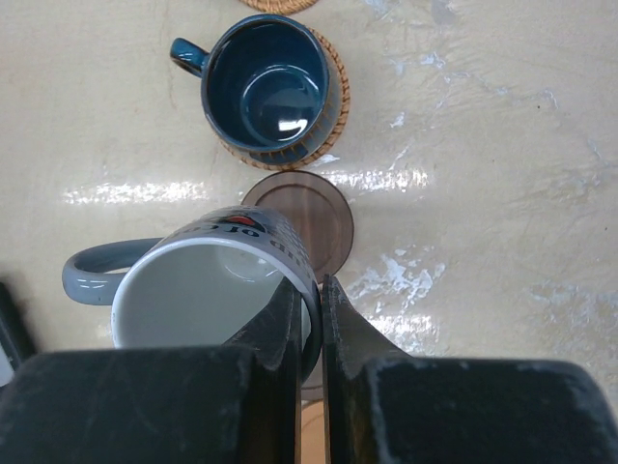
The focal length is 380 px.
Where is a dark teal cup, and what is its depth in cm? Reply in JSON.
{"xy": [271, 86], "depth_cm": 27.3}
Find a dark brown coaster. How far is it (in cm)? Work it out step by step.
Pixel: (312, 203)
Edges: (270, 176), (348, 256)
Size in the image = sqrt((348 - 270)^2 + (256 - 176)^2) = 112 px
True size ≈ 8.4 cm
Distance from the camera = focal length * true size / size in the image = 380 * 8.4 / 112 = 28.5 cm
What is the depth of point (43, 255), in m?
0.311
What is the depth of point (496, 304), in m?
0.291
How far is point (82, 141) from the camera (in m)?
0.299
